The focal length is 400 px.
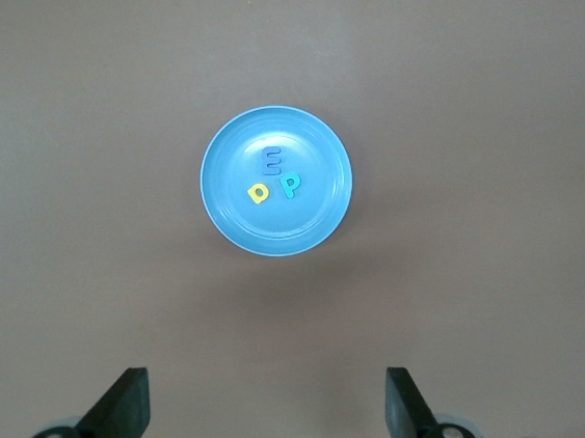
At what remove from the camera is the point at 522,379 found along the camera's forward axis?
61.4cm

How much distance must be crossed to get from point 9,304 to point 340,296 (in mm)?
487

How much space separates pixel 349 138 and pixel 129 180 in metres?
0.304

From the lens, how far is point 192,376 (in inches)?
24.14

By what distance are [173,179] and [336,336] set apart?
0.328 meters

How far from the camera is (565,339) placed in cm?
60.1

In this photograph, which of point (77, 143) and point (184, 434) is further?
point (184, 434)

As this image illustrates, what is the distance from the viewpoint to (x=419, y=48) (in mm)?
516

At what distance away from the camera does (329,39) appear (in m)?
0.514

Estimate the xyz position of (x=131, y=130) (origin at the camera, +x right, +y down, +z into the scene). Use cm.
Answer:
(-21.5, -11.8, 53.7)

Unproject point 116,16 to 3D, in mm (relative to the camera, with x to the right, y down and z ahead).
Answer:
(-221, -256, 508)

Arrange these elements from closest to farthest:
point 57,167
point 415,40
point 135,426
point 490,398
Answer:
point 135,426 < point 415,40 < point 57,167 < point 490,398

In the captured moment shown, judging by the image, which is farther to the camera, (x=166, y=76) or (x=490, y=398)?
(x=490, y=398)

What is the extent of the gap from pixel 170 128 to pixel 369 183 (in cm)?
27.6

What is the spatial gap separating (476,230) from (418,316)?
0.149 m

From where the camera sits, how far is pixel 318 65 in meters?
0.520

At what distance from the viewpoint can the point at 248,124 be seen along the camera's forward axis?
52.3cm

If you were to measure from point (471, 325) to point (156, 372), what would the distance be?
0.482 meters

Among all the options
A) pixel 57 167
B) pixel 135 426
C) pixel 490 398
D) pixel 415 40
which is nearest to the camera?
pixel 135 426

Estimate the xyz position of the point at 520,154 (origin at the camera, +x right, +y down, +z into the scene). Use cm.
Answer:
(30.9, -8.8, 54.3)

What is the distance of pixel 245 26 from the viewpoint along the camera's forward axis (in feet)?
1.674

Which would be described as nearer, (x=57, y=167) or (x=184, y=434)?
(x=57, y=167)

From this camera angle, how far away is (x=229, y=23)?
51.0 centimetres
